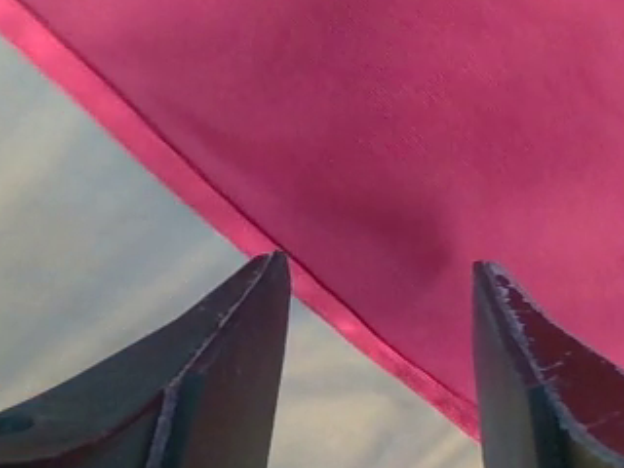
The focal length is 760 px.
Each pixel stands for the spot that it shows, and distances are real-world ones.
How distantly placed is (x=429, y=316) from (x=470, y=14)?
77 millimetres

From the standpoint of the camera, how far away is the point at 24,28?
153mm

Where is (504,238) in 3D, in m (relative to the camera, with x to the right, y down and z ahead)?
(0.044, 0.001, 0.173)

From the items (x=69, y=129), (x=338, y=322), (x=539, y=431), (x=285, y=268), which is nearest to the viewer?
(x=539, y=431)

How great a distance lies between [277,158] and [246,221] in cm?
1.8

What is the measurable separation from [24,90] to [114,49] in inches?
0.84

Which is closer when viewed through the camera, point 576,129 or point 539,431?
point 539,431

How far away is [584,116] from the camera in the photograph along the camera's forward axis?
153 mm

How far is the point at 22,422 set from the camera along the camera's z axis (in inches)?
3.06

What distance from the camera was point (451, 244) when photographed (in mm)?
174

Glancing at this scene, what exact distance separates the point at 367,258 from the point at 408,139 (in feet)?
0.106

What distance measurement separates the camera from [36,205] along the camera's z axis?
176mm

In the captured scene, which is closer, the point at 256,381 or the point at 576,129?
the point at 256,381

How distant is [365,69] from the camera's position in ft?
0.497

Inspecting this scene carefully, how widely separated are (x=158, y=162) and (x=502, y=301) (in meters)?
0.085

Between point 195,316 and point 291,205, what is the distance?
0.062 m

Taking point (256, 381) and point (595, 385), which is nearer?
point (595, 385)

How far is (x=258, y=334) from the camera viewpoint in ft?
0.384

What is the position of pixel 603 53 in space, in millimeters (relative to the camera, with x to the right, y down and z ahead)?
(59, -36, 145)

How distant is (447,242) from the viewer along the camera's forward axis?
0.174m

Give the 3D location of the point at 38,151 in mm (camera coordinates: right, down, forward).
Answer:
(-57, -18, 168)

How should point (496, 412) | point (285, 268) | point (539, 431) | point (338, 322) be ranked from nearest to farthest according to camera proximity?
point (539, 431)
point (496, 412)
point (285, 268)
point (338, 322)

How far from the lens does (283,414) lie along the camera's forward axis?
0.207 meters
